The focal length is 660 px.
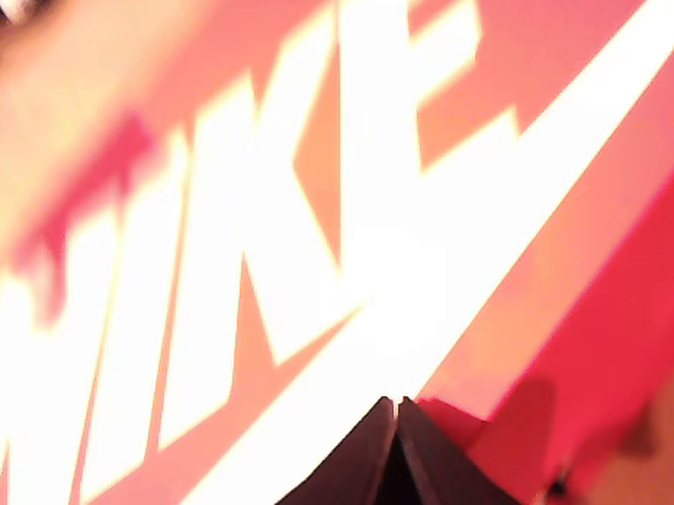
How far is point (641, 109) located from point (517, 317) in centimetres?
5.3

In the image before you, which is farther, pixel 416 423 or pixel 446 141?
pixel 446 141

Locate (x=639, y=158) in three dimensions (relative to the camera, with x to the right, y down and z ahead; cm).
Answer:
(6.4, -2.0, 13.6)

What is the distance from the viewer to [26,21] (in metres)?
0.762

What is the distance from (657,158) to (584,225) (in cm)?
2.0

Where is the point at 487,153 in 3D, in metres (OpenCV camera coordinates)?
(0.038, -0.025, 0.164)

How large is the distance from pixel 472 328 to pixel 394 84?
8.8cm

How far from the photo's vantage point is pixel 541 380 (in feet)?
0.448

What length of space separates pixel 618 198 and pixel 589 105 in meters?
0.027

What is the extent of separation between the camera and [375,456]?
102mm

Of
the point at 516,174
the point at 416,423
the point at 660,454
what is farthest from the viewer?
the point at 660,454

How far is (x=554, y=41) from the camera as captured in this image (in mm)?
165

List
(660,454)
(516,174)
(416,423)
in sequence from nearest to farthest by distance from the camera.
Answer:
(416,423) < (516,174) < (660,454)

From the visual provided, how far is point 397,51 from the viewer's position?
202 mm

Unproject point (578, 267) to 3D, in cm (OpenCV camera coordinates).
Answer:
(5.0, 0.3, 13.4)

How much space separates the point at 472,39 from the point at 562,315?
89 millimetres

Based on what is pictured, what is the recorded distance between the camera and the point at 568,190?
0.473 feet

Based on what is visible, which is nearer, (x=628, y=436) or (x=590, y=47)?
(x=590, y=47)

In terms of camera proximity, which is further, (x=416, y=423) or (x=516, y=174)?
(x=516, y=174)

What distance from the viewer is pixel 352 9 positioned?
0.738 ft

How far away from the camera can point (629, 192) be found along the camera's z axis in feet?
0.441

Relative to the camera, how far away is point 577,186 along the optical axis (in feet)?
0.470
